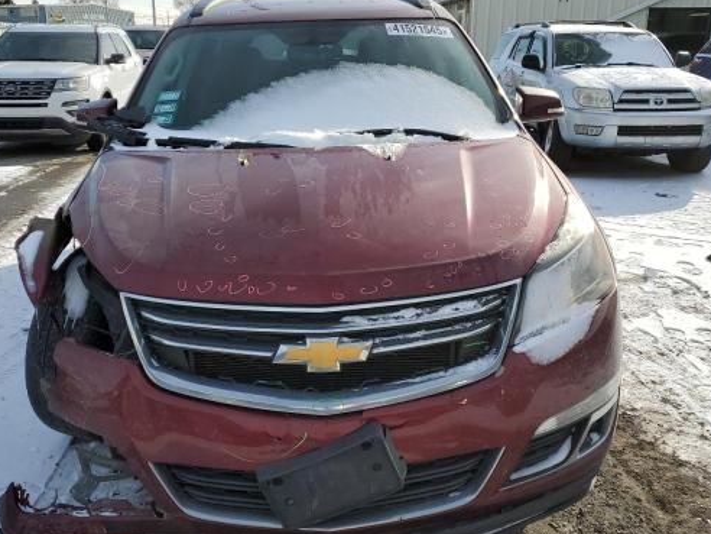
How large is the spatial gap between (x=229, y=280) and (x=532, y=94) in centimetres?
234

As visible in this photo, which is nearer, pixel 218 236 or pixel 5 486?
pixel 218 236

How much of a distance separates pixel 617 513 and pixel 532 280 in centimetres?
110

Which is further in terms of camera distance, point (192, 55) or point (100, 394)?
point (192, 55)

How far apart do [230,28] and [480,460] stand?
8.47ft

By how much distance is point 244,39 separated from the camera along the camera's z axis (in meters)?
3.59

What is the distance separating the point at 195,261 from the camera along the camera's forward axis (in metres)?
2.02

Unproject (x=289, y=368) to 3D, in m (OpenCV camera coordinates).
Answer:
(-0.17, 0.27, 1.91)

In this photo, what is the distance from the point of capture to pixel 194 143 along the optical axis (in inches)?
116

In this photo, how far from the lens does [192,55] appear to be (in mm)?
3604

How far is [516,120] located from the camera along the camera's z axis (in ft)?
10.7

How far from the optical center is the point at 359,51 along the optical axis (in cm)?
352

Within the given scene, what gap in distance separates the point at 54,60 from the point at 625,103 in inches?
310

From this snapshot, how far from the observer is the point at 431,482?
1.98 m

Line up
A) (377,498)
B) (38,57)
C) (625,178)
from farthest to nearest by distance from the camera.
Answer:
(38,57), (625,178), (377,498)

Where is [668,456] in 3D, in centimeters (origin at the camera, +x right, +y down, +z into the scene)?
(124, 75, 296)

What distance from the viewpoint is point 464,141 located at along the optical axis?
2897 millimetres

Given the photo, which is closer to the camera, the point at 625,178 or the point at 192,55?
the point at 192,55

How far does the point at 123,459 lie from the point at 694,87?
8.00 metres

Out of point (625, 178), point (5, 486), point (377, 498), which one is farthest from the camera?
point (625, 178)

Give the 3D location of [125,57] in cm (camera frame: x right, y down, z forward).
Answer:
(-370, -337, 1150)

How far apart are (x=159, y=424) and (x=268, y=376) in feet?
1.03

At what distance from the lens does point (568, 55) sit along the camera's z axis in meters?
9.33
